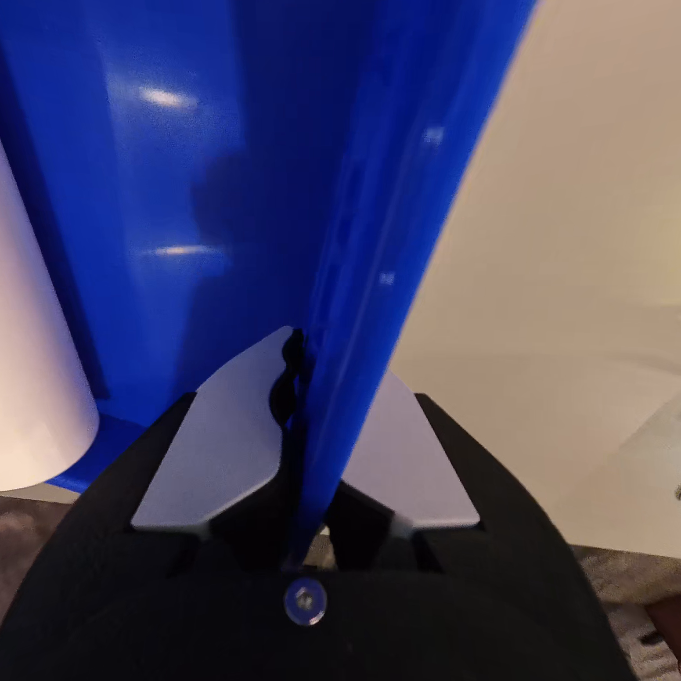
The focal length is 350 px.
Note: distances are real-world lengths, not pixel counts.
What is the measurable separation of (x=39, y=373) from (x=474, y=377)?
0.293 m

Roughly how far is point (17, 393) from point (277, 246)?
12.4 cm

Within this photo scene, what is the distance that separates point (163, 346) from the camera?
0.586ft

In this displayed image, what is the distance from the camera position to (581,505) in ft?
1.561

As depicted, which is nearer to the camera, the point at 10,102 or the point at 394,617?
the point at 394,617

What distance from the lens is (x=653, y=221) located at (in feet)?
0.778

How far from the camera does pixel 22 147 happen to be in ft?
0.420

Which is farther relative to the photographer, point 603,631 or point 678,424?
point 678,424

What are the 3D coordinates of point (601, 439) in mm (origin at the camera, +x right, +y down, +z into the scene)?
(244, 96, 354)

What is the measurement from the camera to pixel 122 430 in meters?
0.217

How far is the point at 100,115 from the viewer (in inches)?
4.73

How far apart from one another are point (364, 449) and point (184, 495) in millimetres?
39

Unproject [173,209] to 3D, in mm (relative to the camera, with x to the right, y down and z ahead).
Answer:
(-66, -51, 135)

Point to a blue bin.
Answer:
[391,160]

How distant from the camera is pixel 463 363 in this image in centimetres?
29.9

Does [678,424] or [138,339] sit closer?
[138,339]

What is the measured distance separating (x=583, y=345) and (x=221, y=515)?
0.309 m

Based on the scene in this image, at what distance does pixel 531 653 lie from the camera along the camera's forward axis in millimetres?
46
